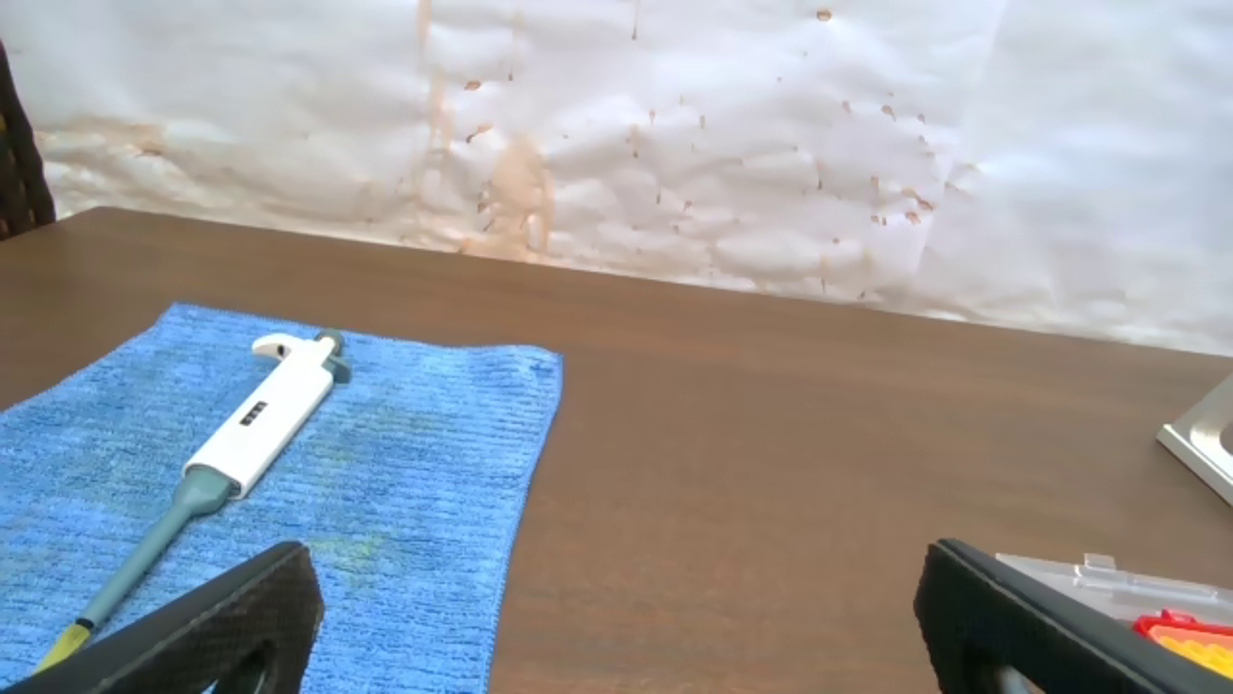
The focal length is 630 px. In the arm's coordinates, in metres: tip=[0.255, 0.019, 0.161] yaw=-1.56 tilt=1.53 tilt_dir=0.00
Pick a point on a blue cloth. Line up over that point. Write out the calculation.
Blue cloth: at (395, 482)
Spot straight below the gripper: below the image
Offset right in the image: about -0.106 m
Offset up in the image: about 0.188 m
Image right, in the arm's axes = (cos(yaw), sin(yaw)) = (cos(-1.56), sin(-1.56)) = (0.011, -1.000)
Image up, in the arm's axes = (-sin(yaw), cos(yaw)) = (1.000, 0.011)
Move = offset right * image right + offset up * image up = -0.106 * (0.011, -1.000) + 0.188 * (1.000, 0.011) = (0.187, 0.108) m
Target = tip + move = (0.255, 0.019) + (0.187, 0.108) = (0.442, 0.127) m
Length of the move = sqrt(0.187^2 + 0.108^2) = 0.216 m
Already lined up (within 0.02 m)? 0.216 >= 0.02, so no
